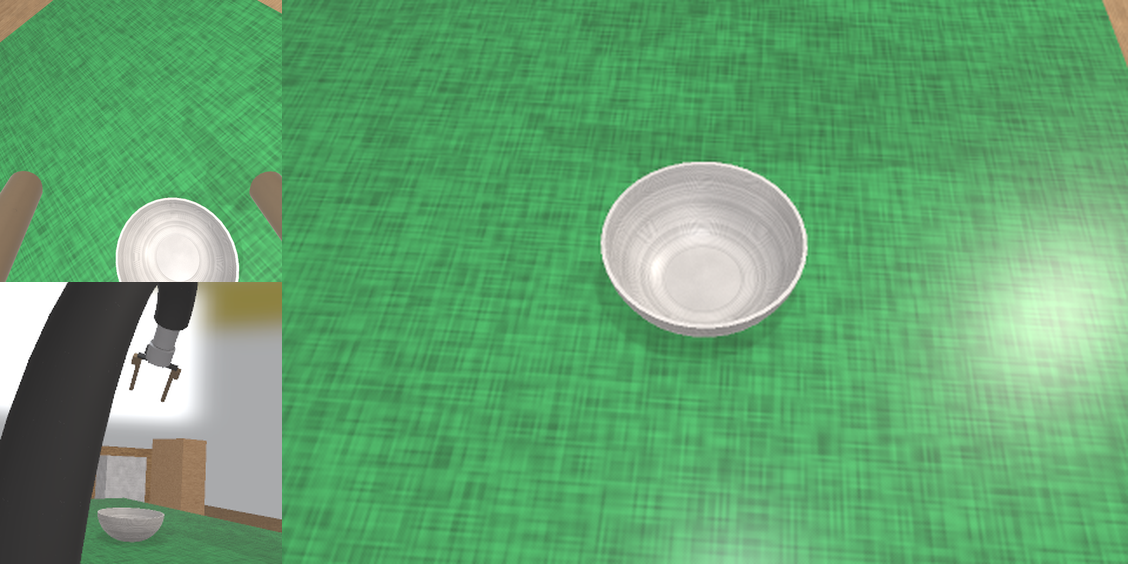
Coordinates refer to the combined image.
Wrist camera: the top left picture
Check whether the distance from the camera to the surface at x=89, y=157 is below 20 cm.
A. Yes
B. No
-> B.
